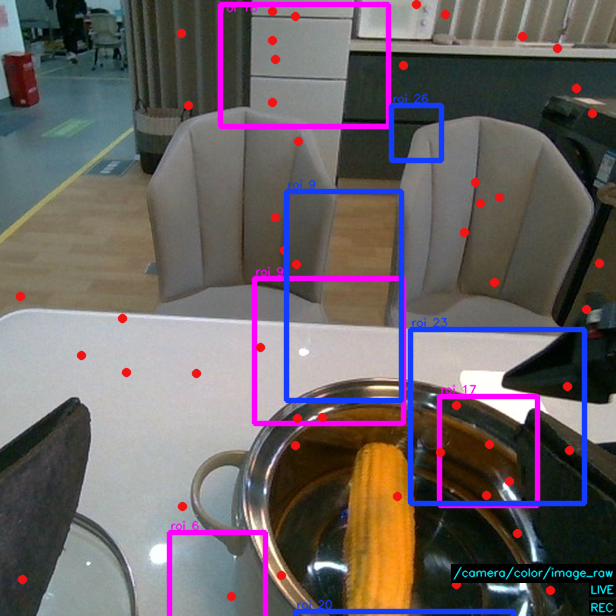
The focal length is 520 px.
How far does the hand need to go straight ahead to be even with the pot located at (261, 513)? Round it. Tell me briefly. Looks like 0.15 m.
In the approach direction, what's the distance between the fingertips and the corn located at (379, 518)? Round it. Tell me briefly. Estimated 0.15 m.
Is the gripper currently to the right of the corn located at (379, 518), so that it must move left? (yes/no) no
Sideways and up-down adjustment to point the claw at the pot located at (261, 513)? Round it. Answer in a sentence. It needs 0.00 m to the left and 0.22 m down.
